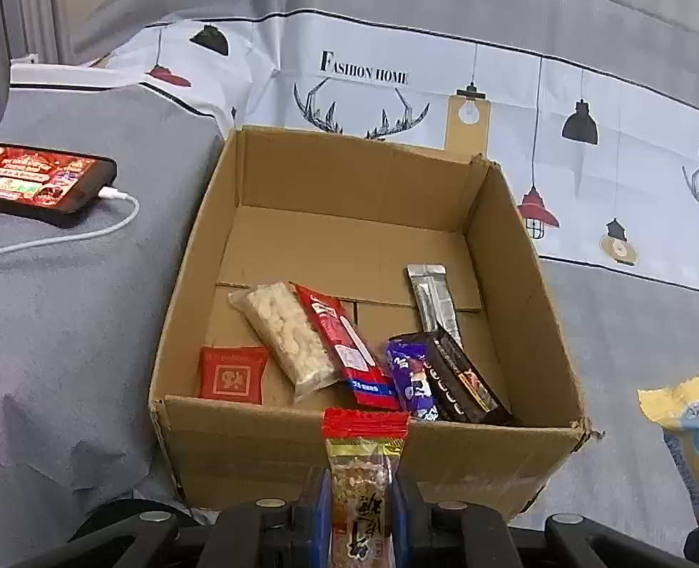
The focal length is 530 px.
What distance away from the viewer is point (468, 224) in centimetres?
60.6

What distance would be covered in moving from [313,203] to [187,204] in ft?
0.56

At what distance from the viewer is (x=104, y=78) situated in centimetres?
48.1

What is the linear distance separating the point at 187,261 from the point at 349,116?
42.1 cm

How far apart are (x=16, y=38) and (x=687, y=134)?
1.10m

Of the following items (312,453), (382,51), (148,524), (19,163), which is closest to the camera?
(148,524)

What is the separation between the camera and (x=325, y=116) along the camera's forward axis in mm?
713

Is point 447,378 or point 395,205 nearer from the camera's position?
point 447,378

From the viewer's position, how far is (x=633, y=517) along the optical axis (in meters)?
0.40

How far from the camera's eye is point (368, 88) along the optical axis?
0.71 metres

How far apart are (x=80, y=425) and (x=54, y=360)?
47 millimetres

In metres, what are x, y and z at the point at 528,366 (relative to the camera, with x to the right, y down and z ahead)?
(0.149, 0.067, 0.419)

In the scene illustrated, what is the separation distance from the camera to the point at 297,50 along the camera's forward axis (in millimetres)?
685

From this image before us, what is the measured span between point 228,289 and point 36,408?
242 millimetres

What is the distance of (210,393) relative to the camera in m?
0.39

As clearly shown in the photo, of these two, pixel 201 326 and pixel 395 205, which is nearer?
pixel 201 326

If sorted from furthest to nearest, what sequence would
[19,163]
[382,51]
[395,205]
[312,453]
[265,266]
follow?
1. [382,51]
2. [395,205]
3. [265,266]
4. [19,163]
5. [312,453]

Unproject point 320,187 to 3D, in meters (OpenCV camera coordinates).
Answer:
(-0.032, -0.108, 0.582)

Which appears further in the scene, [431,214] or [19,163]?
[431,214]

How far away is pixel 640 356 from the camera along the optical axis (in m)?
0.55

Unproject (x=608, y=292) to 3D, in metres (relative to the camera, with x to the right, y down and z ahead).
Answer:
(0.332, 0.004, 0.626)

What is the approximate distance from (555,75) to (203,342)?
2.034 ft

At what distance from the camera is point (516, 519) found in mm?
394
